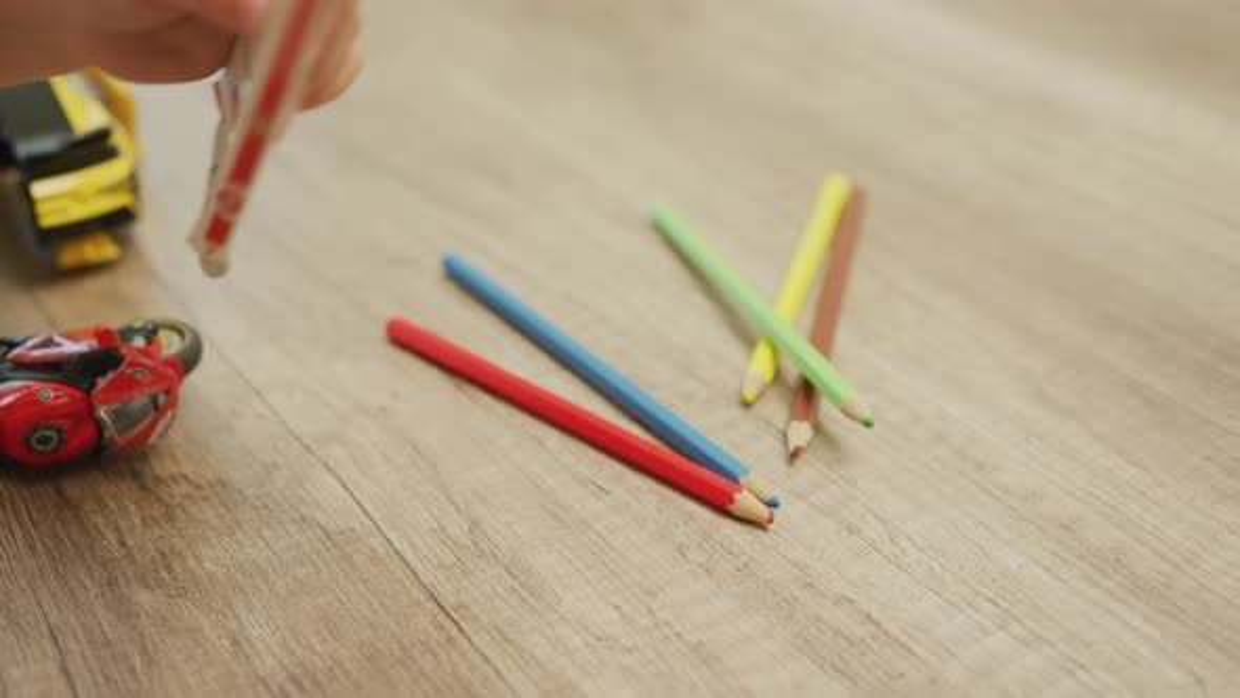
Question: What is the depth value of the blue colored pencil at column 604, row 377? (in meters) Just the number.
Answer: 0.671

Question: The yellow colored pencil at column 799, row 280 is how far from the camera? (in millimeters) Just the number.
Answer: 729

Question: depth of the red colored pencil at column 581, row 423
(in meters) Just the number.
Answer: 0.651

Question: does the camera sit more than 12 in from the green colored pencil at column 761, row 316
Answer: Yes.

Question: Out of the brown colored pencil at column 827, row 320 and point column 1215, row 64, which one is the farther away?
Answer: point column 1215, row 64

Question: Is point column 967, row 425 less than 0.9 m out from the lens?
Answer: Yes.

